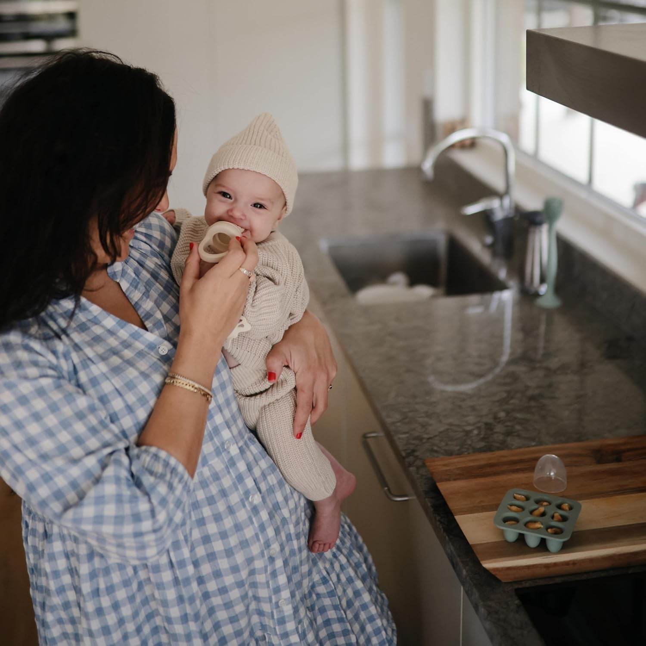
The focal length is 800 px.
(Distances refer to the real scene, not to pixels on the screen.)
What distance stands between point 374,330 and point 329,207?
1.03 metres

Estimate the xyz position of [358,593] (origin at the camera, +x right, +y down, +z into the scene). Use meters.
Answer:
(0.06, 0.48, 1.42)

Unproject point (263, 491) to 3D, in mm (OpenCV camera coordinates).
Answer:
(-93, 263, 1244)

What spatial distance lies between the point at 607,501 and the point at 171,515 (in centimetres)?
68

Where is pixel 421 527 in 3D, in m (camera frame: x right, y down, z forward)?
(0.18, 0.38, 1.47)

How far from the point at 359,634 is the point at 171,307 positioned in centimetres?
67

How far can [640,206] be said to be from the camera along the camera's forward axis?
2.03 m

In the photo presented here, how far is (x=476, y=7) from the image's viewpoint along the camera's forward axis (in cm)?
306

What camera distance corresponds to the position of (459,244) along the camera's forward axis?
2.57 meters

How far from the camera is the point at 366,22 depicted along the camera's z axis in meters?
4.40

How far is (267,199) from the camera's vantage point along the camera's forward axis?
1.35m

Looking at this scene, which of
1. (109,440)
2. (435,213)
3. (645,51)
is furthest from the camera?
(435,213)

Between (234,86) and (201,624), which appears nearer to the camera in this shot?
(201,624)

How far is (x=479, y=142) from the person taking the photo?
3133mm

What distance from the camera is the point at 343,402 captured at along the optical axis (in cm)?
201

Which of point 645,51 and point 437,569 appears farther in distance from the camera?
point 437,569

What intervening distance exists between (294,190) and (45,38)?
11.3ft

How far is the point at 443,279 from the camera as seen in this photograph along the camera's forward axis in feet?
8.96

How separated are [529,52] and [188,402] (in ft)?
2.06

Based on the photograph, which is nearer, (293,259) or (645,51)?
(645,51)

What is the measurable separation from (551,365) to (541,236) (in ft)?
1.54

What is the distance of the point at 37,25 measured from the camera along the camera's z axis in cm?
424

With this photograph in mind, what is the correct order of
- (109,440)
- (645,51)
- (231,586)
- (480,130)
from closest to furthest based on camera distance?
1. (645,51)
2. (109,440)
3. (231,586)
4. (480,130)
